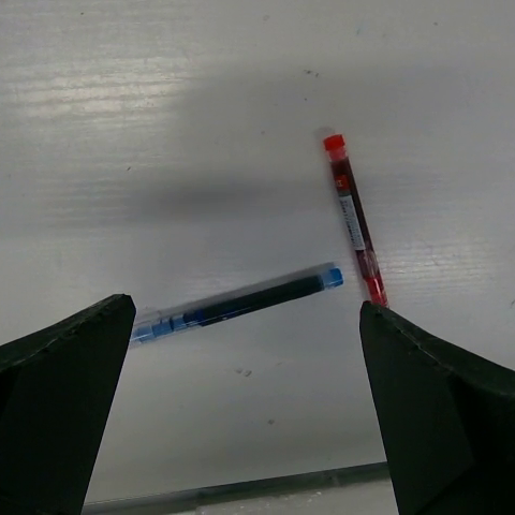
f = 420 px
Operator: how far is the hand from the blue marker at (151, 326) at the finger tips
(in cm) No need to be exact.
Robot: 9
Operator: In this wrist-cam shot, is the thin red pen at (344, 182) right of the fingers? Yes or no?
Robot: yes
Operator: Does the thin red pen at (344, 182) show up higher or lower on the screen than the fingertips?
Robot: higher
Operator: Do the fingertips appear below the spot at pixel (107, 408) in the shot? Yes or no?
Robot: no
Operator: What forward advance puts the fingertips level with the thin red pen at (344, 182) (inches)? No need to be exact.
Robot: 3
